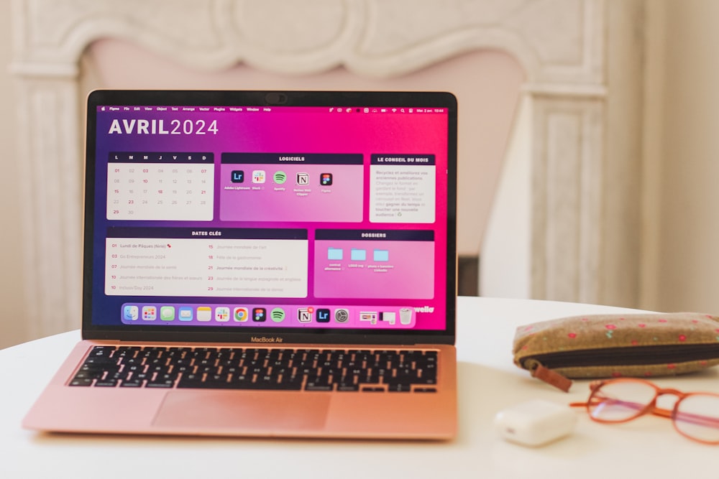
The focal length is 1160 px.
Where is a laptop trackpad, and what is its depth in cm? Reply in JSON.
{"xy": [243, 411], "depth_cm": 82.1}
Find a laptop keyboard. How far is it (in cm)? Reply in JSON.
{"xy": [259, 369], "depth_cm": 88.2}
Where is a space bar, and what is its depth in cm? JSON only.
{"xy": [237, 385], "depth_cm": 85.9}
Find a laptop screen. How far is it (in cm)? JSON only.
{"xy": [270, 214], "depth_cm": 96.1}
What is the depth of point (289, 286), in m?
0.954
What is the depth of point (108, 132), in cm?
97.0
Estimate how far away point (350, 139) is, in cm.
96.5
